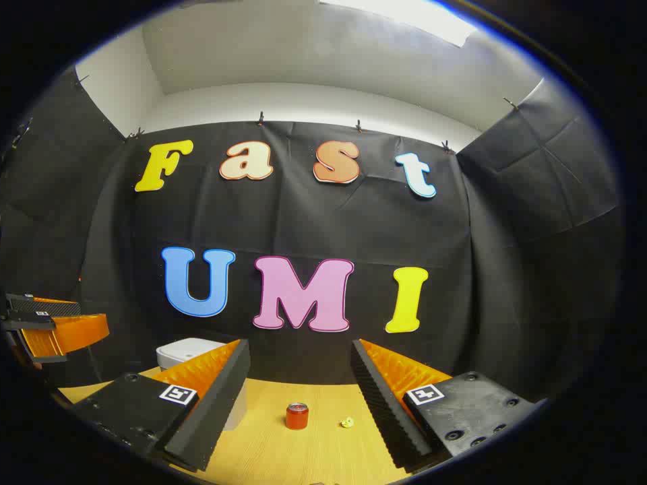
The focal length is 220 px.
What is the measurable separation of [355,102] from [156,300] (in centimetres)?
176.1

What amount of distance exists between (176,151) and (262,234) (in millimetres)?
647

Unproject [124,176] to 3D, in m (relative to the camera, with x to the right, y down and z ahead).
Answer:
(-0.925, -0.380, 0.643)

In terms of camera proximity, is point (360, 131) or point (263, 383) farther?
point (360, 131)

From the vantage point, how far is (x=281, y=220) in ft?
2.658

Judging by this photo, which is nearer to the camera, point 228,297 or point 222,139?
point 228,297

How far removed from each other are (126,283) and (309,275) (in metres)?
0.777

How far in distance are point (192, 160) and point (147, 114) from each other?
2.632 ft

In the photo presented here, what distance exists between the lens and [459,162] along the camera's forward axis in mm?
1097

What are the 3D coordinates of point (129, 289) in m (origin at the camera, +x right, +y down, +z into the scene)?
(-0.793, 0.219, 0.600)

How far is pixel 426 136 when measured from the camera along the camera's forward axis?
3.904 ft

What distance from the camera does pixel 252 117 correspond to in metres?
0.989

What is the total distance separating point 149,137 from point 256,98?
2.360 ft

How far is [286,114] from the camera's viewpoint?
3.423ft

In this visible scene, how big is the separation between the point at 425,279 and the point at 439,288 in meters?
0.098

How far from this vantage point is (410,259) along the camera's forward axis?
848 millimetres

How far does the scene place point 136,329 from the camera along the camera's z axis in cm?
59.4

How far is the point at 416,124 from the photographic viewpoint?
122.3 centimetres

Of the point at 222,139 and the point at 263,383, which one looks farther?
the point at 222,139

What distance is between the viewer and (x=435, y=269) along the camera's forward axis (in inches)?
33.69

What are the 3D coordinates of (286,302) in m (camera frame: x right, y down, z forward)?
(-0.131, 0.250, 0.756)
